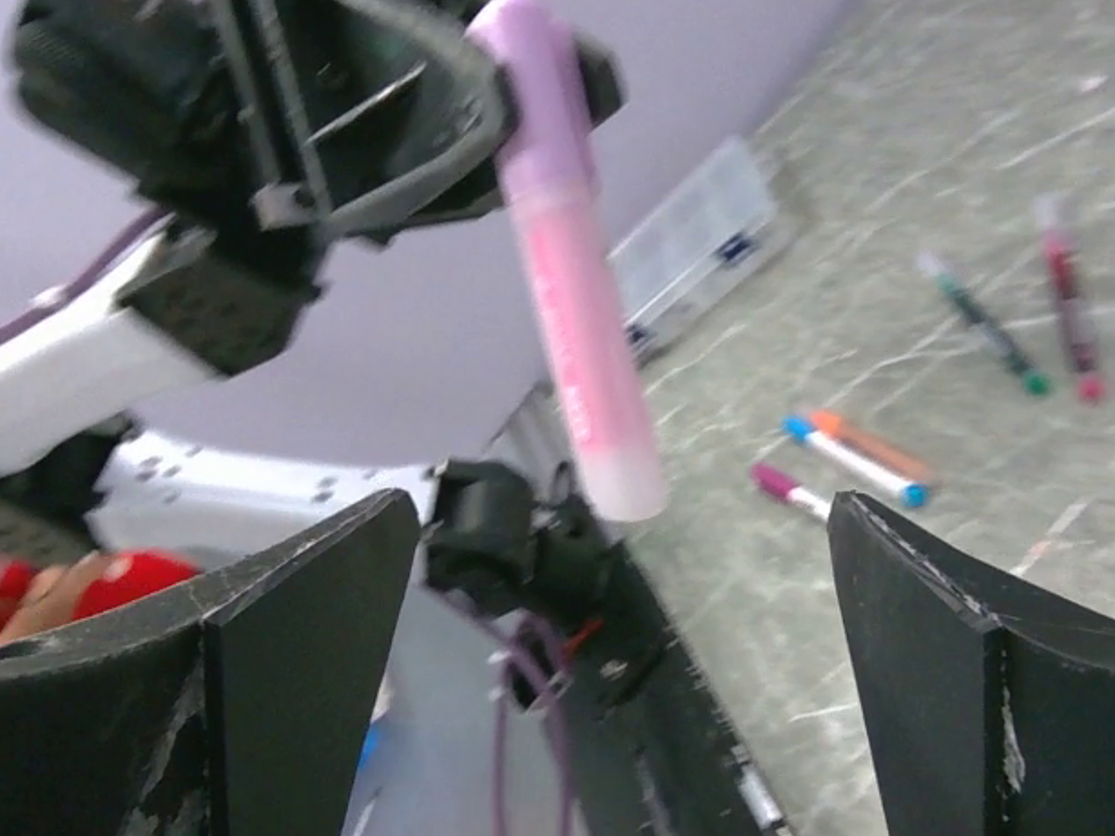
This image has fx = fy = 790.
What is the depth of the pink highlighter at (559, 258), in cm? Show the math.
Physical size ≈ 1.8 cm
Endpoints: (526, 266), (606, 248)
Size in the image = √((606 − 526)² + (266 − 248)²) = 82 px
Distance = focal length × physical size ÷ size in the image = 790 × 1.8 ÷ 82 = 17.3 cm
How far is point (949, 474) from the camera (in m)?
0.42
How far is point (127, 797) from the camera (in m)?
0.07
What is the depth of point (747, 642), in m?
0.47
